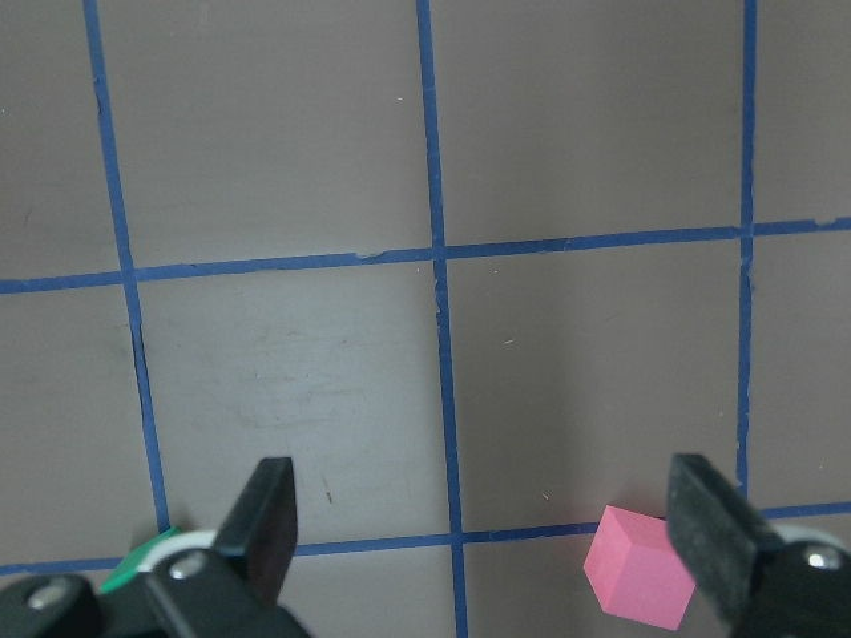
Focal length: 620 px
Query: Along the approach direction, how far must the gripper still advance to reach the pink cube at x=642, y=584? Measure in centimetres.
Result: 26.2 cm
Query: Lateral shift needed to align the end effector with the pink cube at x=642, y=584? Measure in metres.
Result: 0.134 m to the right
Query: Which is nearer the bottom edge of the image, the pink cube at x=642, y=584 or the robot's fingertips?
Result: the pink cube at x=642, y=584
